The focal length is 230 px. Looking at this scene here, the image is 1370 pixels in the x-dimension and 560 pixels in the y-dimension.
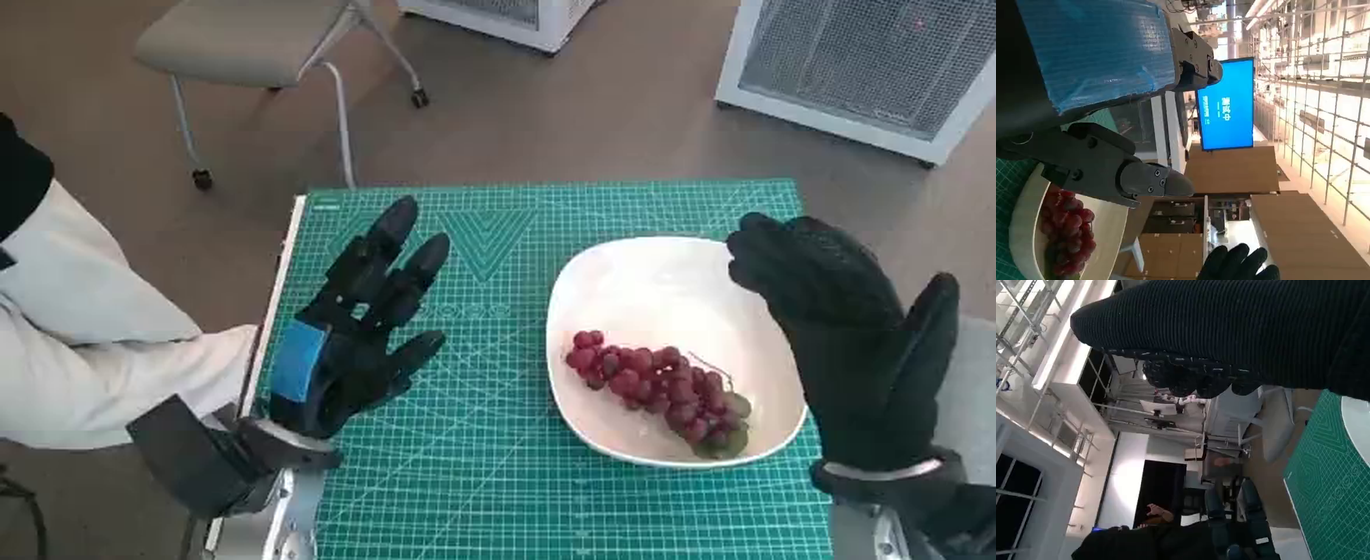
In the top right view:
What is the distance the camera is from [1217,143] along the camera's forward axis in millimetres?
1524

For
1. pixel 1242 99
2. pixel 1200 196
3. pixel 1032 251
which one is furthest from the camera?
pixel 1200 196

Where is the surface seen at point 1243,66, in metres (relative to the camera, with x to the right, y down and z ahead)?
(0.353, -0.435, 1.317)

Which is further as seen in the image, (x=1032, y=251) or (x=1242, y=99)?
(x=1242, y=99)

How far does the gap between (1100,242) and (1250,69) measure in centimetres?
121.7

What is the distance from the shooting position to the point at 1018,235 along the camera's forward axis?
0.789ft

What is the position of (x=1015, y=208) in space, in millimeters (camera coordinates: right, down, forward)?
(-188, 75, 256)

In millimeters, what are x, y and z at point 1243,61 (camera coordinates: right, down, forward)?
(351, -458, 1307)

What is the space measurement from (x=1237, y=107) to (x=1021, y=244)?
1.321 metres

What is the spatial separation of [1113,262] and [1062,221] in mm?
175

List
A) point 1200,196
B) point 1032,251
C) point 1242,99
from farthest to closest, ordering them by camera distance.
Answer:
point 1200,196, point 1242,99, point 1032,251

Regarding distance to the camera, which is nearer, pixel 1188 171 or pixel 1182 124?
pixel 1182 124

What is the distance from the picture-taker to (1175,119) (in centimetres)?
127.2

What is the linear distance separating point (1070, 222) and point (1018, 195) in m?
0.067

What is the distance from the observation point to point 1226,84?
1.370 metres

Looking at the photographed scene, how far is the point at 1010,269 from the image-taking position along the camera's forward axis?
0.252 meters

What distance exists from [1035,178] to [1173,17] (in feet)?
8.965

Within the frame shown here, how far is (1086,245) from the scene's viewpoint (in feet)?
0.964

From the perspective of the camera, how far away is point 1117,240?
421mm

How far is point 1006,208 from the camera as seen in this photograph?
251 mm

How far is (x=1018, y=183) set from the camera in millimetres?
267

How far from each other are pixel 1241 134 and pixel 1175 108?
1.600ft
